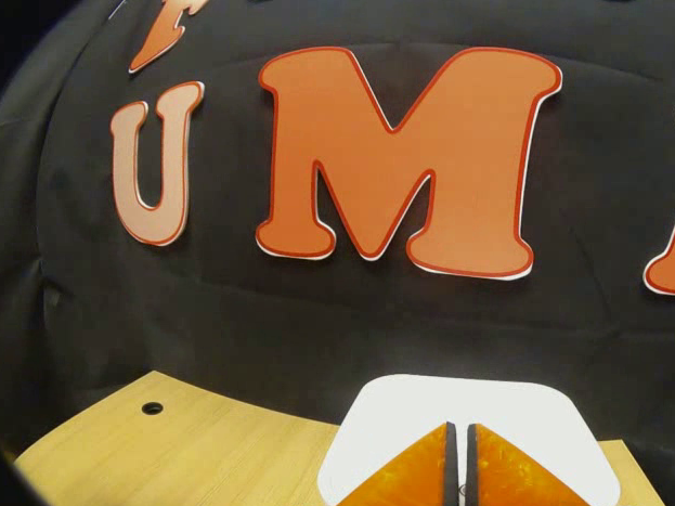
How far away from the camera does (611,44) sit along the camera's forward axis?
23.8cm

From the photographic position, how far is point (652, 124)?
0.801ft

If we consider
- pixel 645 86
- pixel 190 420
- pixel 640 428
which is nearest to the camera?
pixel 645 86

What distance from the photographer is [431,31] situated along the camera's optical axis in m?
0.318

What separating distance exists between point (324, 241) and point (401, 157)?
0.147 meters

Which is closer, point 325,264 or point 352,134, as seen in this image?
point 352,134

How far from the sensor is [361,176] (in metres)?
0.389

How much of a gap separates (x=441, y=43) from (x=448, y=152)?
0.153m

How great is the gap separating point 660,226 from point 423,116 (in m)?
0.317

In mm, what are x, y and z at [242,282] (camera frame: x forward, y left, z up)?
(506, 145, -46)

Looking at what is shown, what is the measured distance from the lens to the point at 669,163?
9.70 inches

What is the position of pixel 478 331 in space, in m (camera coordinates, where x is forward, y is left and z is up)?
(0.395, -0.172, -0.111)

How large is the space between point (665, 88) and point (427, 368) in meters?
0.529

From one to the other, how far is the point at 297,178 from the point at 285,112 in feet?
0.320

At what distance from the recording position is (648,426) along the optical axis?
0.317 metres

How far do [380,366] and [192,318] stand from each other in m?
0.355

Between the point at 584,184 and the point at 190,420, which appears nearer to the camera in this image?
the point at 584,184

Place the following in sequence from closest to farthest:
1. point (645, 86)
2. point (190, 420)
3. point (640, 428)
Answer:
point (645, 86), point (640, 428), point (190, 420)

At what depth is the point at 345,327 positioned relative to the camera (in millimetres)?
462

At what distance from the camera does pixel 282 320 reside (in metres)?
0.500

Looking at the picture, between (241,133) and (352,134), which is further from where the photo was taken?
(241,133)

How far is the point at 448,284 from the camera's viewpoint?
0.391 meters

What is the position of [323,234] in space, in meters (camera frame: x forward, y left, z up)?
(0.429, 0.018, 0.026)
